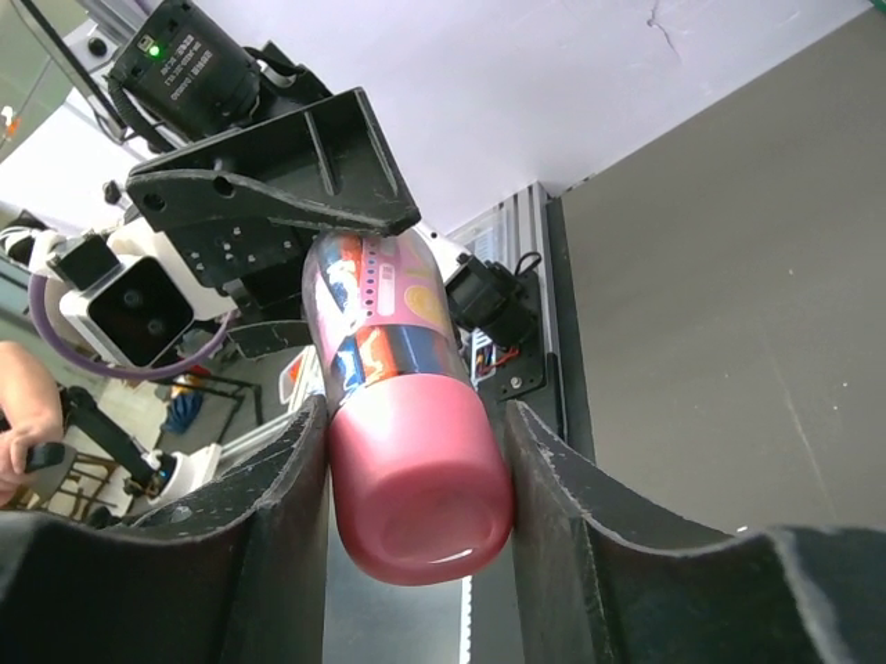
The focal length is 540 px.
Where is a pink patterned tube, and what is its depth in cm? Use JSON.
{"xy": [422, 491], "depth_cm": 11.5}
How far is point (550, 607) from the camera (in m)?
0.092
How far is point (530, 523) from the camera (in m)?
0.109
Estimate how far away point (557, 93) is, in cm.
79.4
